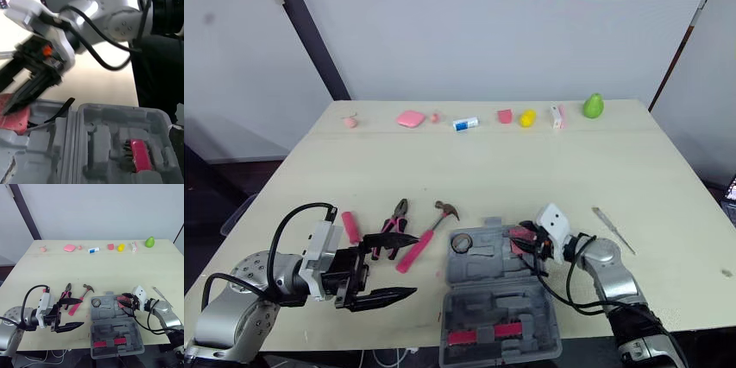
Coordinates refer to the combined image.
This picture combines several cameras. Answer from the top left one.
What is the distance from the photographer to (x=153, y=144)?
0.301 m

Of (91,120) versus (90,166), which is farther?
(91,120)

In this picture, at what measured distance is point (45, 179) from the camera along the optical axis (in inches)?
9.88

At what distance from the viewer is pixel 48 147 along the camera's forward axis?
0.288 meters

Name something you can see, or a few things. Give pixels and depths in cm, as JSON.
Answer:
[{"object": "red tape measure", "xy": [0, 117], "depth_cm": 30.2}]

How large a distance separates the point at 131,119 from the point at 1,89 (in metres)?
0.175

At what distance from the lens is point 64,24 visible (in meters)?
0.283

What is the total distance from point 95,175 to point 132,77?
0.259 m

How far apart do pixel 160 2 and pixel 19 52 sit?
0.608 feet

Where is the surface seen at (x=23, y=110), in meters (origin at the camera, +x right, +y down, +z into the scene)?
(-0.086, 0.023, 0.317)

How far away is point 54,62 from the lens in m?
0.302

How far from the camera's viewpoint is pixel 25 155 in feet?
0.905

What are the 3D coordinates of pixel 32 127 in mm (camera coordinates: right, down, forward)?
(-75, 44, 315)

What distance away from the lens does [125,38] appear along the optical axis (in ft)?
1.159

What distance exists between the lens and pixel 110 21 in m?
0.330

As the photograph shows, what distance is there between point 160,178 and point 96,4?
21.7cm

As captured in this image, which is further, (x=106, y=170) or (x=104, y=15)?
(x=104, y=15)
